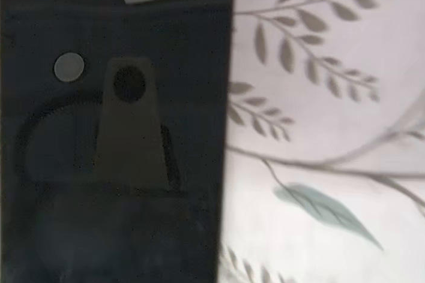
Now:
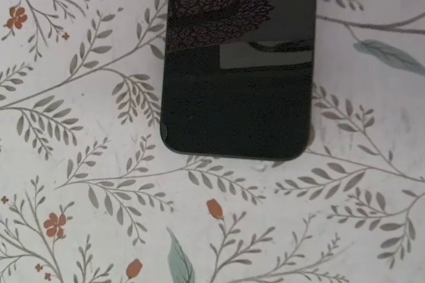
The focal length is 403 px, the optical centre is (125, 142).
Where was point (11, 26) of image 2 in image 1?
out of view
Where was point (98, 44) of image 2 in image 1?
out of view
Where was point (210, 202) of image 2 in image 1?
out of view
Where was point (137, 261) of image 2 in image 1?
out of view
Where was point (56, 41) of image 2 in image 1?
out of view
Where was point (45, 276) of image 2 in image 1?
out of view
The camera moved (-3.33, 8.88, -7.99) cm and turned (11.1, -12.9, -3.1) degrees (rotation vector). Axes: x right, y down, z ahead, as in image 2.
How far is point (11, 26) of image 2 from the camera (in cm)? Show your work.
In image 1: out of view, so can't triangulate
Depth by eye ≈ 23.8 cm
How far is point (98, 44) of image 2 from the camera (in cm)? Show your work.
In image 1: out of view, so can't triangulate
Depth by eye ≈ 22.5 cm
